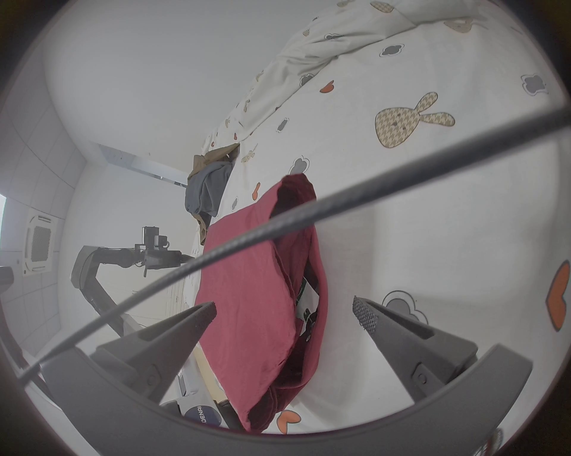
Input: Compared with pixel (373, 348), is pixel (230, 360) farther from the camera?
A. No
B. Yes
Output: B. Yes
Input: Is pixel (226, 327) less than 30 centimetres from the camera?
A. No
B. Yes
Output: B. Yes
Input: How much farther away does pixel (157, 135) sit than pixel (414, 310)?
A. 52.8 centimetres
B. 26.7 centimetres
C. 104.5 centimetres
Output: C. 104.5 centimetres
